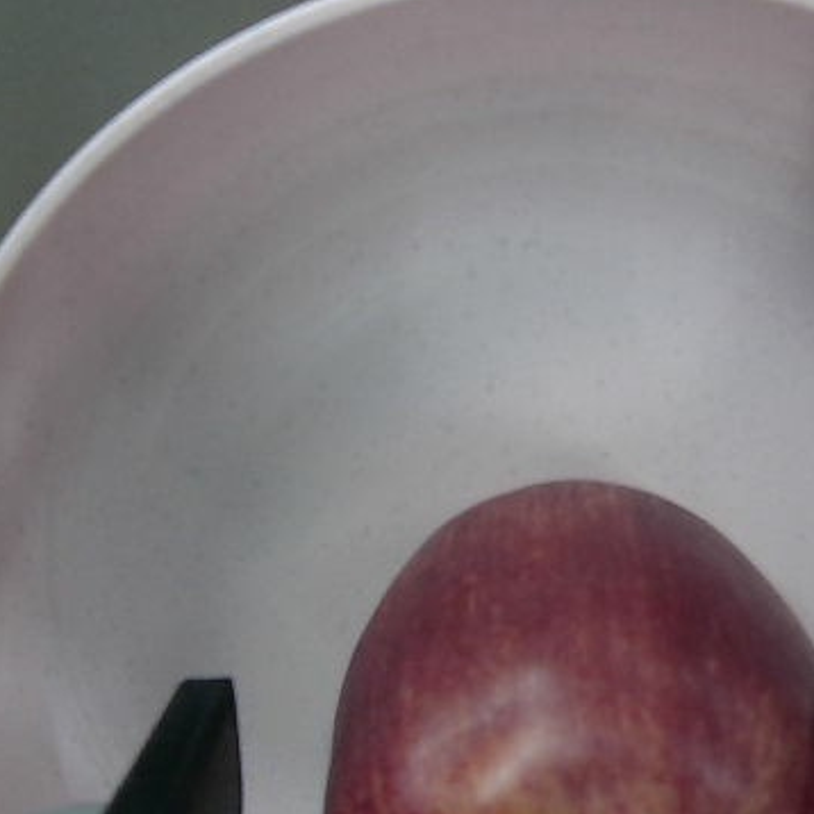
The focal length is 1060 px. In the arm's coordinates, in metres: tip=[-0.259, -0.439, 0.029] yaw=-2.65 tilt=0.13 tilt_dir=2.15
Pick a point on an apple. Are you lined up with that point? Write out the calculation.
Apple: at (599, 783)
Where the gripper would land: (554, 707)
Gap right in the picture ≈ 0.001 m
Gap up in the picture ≈ 0.020 m, after correcting for the viewing angle (in raw pixels, the point is below the landing spot)
Picture right, in the arm's axes = (cos(yaw), sin(yaw)) = (cos(-2.65), sin(-2.65)) = (-0.882, -0.472)
Picture up, in the arm's axes = (-sin(yaw), cos(yaw)) = (0.472, -0.882)
Move = gap right * picture right + gap up * picture up = 0.001 * (-0.882, -0.472) + 0.020 * (0.472, -0.882) = (0.009, -0.018) m
New position = tip + move = (-0.259, -0.439) + (0.009, -0.018) = (-0.250, -0.457) m
Distance to move = sqrt(0.009^2 + (-0.018)^2) = 0.02012 m
Lined up (within 0.02 m)? 0.02012 >= 0.02, so no
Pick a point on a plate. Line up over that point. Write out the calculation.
Plate: at (683, 226)
Where the gripper would land: (554, 707)
Gap right in the picture ≈ 0.019 m
Gap up in the picture ≈ 0.068 m
Picture right, in the arm's axes = (cos(yaw), sin(yaw)) = (cos(-2.65), sin(-2.65)) = (-0.882, -0.472)
Picture up, in the arm's axes = (-sin(yaw), cos(yaw)) = (0.472, -0.882)
Move = gap right * picture right + gap up * picture up = 0.019 * (-0.882, -0.472) + 0.068 * (0.472, -0.882) = (0.015, -0.069) m
New position = tip + move = (-0.259, -0.439) + (0.015, -0.069) = (-0.244, -0.508) m
Distance to move = sqrt(0.015^2 + (-0.069)^2) = 0.071 m
Lined up to begin with (within 0.02 m)? 0.071 >= 0.02, so no
